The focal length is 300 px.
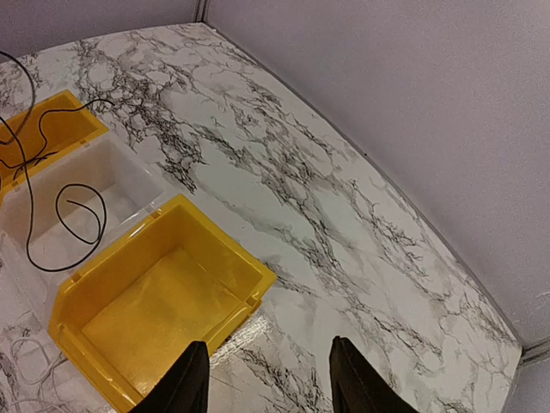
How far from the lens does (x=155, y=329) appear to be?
0.258 meters

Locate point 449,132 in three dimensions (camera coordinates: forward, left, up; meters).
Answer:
(0.412, -0.297, 0.116)

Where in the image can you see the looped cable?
(66, 223)

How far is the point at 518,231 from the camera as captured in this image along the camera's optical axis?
0.365 m

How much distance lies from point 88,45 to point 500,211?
89.8 cm

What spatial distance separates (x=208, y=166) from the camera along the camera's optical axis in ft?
1.341

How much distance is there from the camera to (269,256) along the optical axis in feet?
1.146

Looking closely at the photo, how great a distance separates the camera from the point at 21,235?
0.793 feet

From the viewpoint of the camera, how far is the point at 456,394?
0.953 ft

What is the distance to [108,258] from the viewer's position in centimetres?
21.4

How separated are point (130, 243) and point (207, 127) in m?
0.276

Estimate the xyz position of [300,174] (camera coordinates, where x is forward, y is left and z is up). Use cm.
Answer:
(45.1, -5.0, 4.6)

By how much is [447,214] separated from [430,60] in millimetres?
268

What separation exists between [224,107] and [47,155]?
305 millimetres

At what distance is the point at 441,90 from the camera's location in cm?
39.6

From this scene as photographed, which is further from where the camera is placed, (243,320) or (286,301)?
(286,301)

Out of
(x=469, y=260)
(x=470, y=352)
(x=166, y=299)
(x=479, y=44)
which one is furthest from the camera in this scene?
(x=469, y=260)
